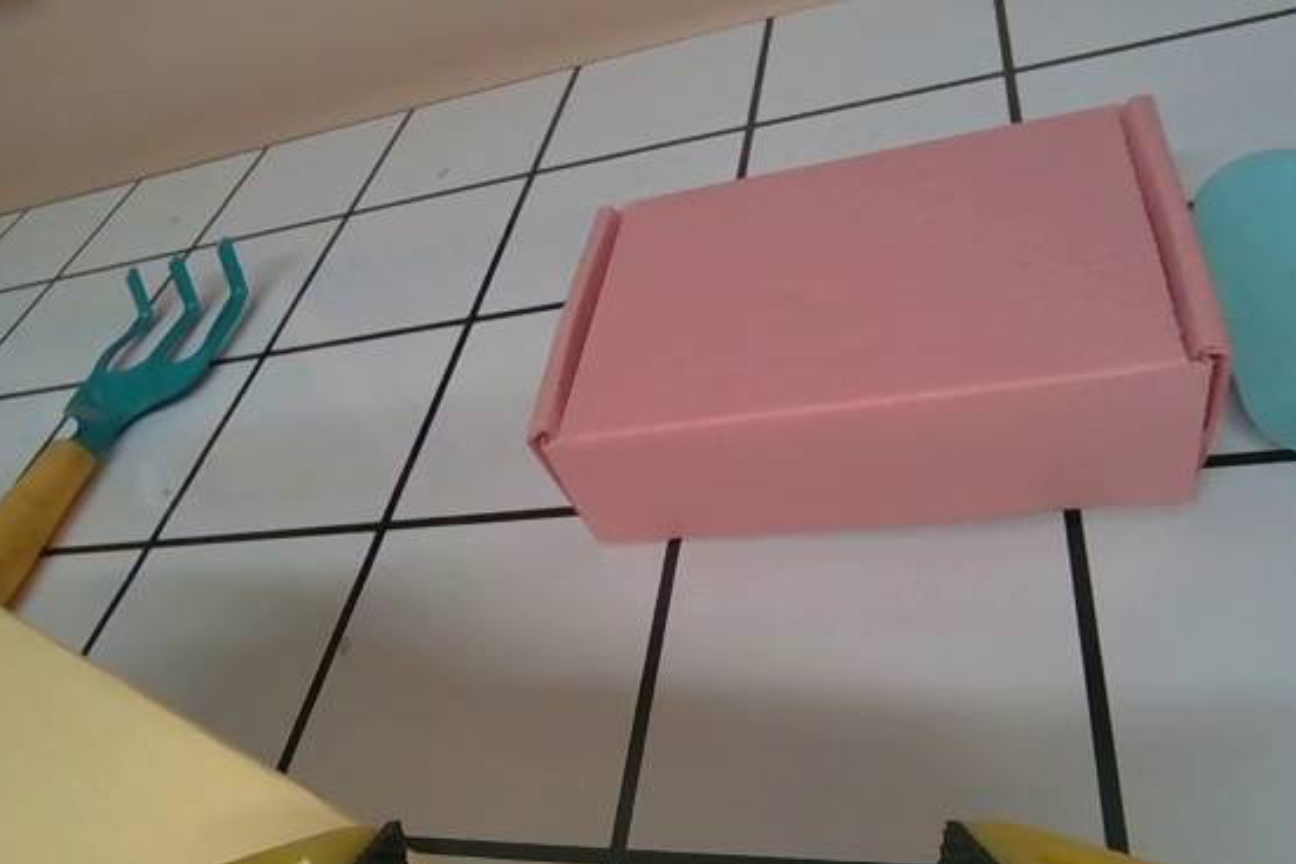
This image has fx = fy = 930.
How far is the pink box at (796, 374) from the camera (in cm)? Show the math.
Physical size: about 15.5 cm
Endpoints: (530, 429), (1210, 289)
Apparent size = sqrt((1210 - 530)^2 + (429 - 289)^2) = 694 px
Depth = focal length * physical size / apparent size = 930 * 15.5 / 694 = 20.8 cm
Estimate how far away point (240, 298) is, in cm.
40.6
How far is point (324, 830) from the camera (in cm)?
10.7
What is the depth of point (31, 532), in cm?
33.6
